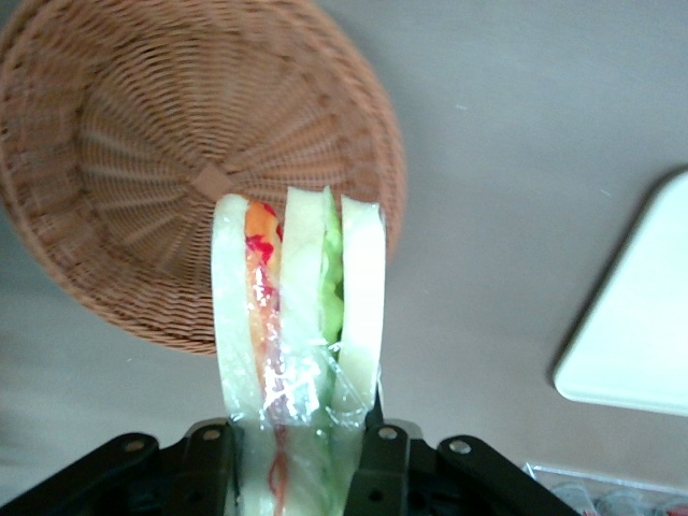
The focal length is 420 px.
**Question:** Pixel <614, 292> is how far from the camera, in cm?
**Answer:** Estimated at 39.7 centimeters.

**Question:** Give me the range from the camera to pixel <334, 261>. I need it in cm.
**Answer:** Roughly 12.8 centimeters from the viewpoint.

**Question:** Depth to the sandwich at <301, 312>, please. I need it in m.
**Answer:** Around 0.123 meters.

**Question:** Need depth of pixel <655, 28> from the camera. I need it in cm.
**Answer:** I'd estimate 29.5 centimeters.

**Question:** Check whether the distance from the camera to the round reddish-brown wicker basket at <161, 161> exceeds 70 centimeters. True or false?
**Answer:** false

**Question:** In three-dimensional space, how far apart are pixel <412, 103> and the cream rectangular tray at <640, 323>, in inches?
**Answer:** 12.7 inches or so.

